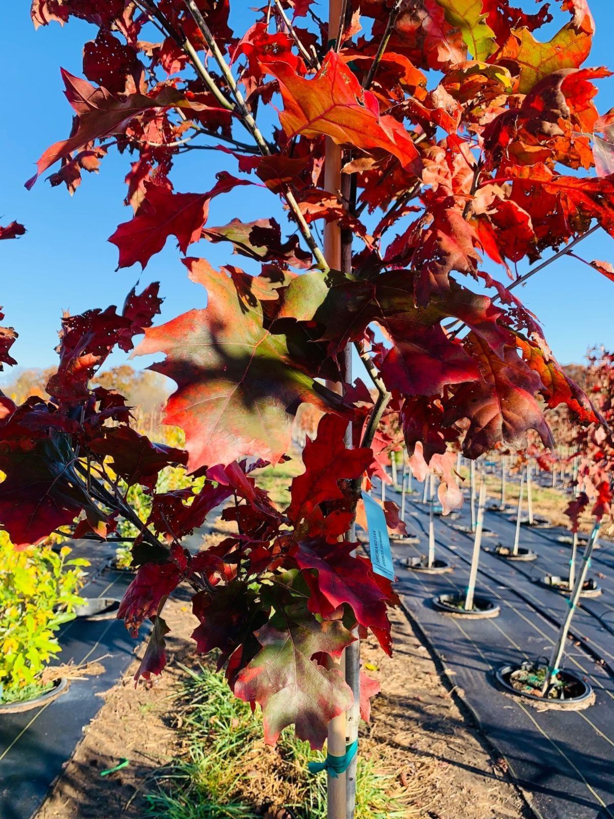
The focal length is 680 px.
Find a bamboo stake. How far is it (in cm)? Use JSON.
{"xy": [335, 264], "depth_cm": 86.3}
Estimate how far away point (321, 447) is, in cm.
70.8
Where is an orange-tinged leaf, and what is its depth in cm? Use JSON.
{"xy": [340, 111], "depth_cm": 57.8}
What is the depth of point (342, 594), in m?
0.657
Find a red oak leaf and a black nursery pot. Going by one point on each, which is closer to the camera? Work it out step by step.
Red oak leaf: pixel (232, 376), depth ~ 59.9 cm
Black nursery pot: pixel (571, 690), depth ~ 267.1 cm
Comparison: 59.9 < 267.1
Closer: red oak leaf
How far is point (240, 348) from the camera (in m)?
0.619
